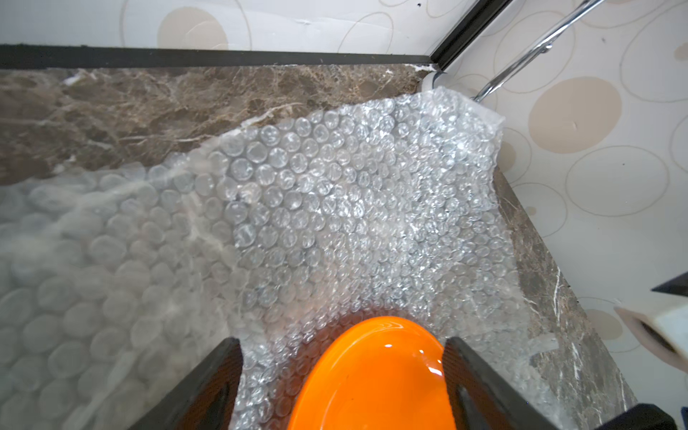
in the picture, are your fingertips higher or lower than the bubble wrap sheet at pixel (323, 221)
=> lower
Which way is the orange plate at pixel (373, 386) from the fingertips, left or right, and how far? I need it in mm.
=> right 22mm
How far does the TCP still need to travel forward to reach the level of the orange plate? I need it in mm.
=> 35mm
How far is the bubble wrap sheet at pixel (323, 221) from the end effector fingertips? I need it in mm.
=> 113mm
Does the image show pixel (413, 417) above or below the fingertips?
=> below
